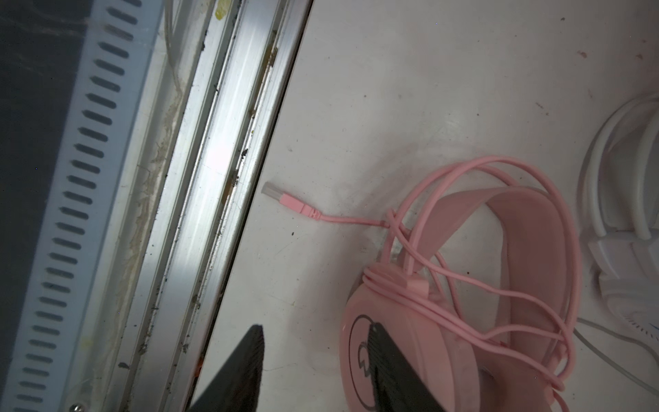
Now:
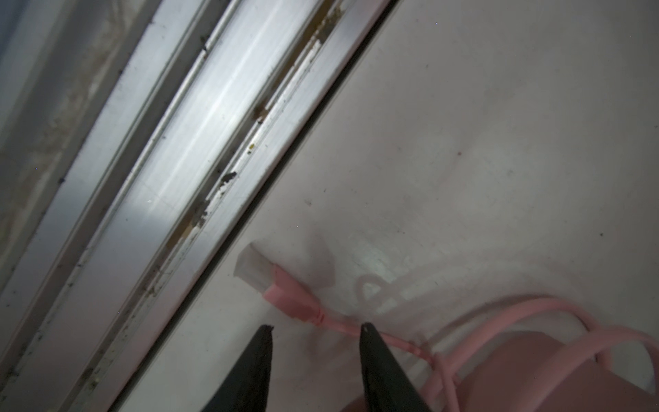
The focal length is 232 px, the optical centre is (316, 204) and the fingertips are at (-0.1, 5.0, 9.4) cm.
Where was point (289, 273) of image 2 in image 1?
[292, 195]
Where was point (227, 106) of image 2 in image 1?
[235, 113]
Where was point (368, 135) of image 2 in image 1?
[310, 103]
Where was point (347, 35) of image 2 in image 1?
[283, 57]
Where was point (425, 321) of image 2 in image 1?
[386, 204]
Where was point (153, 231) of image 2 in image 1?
[213, 195]
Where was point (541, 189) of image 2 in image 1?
[424, 99]
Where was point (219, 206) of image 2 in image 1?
[244, 169]
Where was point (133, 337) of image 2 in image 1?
[215, 266]
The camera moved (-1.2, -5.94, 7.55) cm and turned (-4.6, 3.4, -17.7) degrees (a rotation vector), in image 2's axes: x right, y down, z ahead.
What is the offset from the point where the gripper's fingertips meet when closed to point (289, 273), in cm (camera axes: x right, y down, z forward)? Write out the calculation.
Same point in image 1: (292, 195)
Lens distortion: small
Without the rotation = (292, 195) rotated by (4.6, -3.4, 17.7) degrees = (285, 167)
Parallax in y = 167 − 273 = -106 px
Pixels from centre = 167 − 204 = -37 px
Depth = (focal length × move down − pixels from centre × move ahead) / parallax = (232 × (-5.94) − (-37) × 7.55) / (-106) = (-1378.08 − (-279.35)) / (-106) = -1098.73 / (-106) = 10.4 cm
Right of the camera ≈ -1.2 cm
Down from the camera ≈ 2.9 cm
Offset = (right, down, depth) − fingertips = (-1.2, 2.9, 10.4) − (-0.1, 5.0, 9.4) = (-1.1, -2.1, 1.0) cm
If I closed now, would that point be between the fingertips? no
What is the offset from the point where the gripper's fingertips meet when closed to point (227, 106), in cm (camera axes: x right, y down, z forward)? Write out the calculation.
Same point in image 1: (235, 113)
Lens distortion: small, but non-square pixels can throw off triangulation
Depth by eye ≈ 8.9 cm
Right of the camera ≈ -3.4 cm
Down from the camera ≈ -3.5 cm
Offset = (right, down, depth) − fingertips = (-3.4, -3.5, 8.9) − (-0.1, 5.0, 9.4) = (-3.3, -8.5, -0.5) cm
If I closed now, would that point be between the fingertips? no
